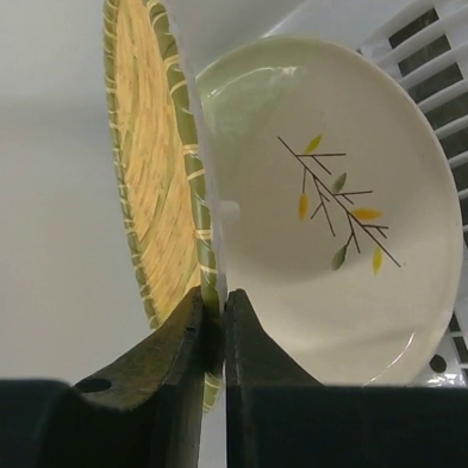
Q: Gripper needs to go left or right to reach the white plate located at (x=345, y=242)?
1. right 2. left
A: 1. right
Q: Along the viewing direction, how far away is the white plate located at (x=345, y=242)?
1. 23.2cm 2. 35.6cm 3. 54.6cm
A: 1. 23.2cm
